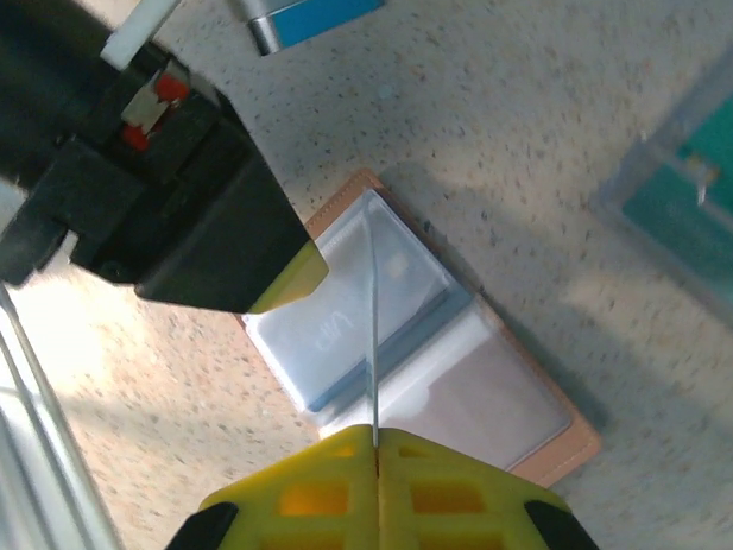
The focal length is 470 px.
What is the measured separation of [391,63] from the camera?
232 mm

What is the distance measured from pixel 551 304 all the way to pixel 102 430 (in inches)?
10.58

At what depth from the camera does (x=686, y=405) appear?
0.565ft

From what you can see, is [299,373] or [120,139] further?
[299,373]

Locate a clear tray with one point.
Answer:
(686, 197)

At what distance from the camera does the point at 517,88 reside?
20.7 cm

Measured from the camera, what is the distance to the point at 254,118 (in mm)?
261

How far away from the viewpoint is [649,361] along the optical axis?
17.8 cm

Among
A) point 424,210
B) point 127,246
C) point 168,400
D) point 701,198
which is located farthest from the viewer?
point 168,400

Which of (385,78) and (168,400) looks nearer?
(385,78)

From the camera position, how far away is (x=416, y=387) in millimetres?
200

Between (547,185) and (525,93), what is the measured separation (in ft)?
0.14

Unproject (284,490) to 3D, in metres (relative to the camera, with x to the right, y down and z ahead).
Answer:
(-0.012, 0.032, 0.069)

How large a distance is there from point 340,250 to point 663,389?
0.475 ft

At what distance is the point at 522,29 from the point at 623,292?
4.94 inches

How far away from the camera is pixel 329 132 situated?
242mm

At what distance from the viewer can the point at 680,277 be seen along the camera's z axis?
0.580 ft

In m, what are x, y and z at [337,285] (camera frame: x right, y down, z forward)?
(-0.013, 0.005, 0.217)

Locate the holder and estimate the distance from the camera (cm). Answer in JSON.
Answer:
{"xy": [466, 400], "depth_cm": 19.1}
